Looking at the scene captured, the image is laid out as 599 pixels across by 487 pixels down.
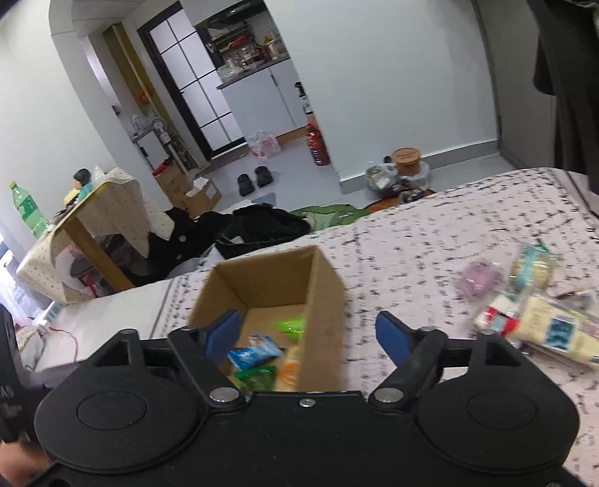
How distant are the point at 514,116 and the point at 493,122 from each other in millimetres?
191

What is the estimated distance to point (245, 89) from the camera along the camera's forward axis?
84.10 inches

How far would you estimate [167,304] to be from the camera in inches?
20.23

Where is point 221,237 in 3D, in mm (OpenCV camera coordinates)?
(-349, -41, 1108)

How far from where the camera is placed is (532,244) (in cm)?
26.8

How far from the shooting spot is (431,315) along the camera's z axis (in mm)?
288

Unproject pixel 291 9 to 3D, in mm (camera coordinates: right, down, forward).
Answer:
(-65, -1017, 877)

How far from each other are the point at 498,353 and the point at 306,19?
1.314 meters

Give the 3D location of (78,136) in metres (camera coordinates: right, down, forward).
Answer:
(-1.351, -0.656, 1.142)

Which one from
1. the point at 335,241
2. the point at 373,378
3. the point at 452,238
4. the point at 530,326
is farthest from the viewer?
the point at 335,241

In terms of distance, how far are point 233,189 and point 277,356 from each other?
192.5 centimetres

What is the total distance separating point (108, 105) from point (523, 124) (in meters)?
2.271

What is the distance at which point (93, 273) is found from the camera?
1209 millimetres

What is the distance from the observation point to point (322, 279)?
291 mm

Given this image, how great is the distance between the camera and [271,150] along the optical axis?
7.502 feet

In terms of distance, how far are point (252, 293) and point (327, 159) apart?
1.495 meters

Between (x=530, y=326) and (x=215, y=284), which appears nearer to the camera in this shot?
(x=530, y=326)

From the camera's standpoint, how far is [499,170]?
110.7cm

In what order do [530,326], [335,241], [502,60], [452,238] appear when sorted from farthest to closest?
1. [502,60]
2. [335,241]
3. [452,238]
4. [530,326]

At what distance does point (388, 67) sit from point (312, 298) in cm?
120.2

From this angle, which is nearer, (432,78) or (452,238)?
(452,238)

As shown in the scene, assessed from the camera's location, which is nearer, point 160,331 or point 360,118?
point 160,331

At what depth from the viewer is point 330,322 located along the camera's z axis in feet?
0.911
